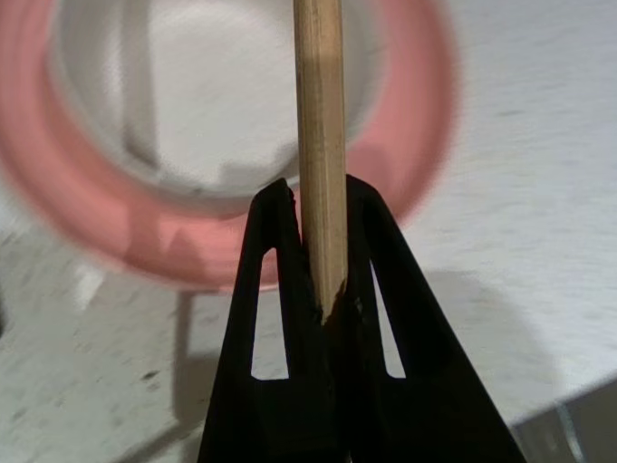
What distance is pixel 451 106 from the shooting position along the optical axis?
0.827 feet

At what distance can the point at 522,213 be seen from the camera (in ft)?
0.93

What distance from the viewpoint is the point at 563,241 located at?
0.926 ft

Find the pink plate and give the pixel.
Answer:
[420, 72]

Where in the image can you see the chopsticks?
[319, 90]

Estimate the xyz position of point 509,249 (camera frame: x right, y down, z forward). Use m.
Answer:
(0.091, 0.008, 0.275)

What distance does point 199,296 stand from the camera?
9.31 inches

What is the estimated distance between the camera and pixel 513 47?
1.011 feet

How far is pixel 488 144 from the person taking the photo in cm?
28.8

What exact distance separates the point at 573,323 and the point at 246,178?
0.525 ft

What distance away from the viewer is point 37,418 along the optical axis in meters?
0.21

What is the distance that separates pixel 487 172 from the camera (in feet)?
0.93

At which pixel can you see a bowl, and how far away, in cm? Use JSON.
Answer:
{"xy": [204, 45], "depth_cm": 26.0}

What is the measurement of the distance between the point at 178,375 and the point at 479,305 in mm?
133

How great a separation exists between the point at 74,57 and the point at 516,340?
221 millimetres

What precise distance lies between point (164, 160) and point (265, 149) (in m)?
0.04

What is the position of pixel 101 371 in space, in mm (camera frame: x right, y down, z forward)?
(-80, 54, 221)
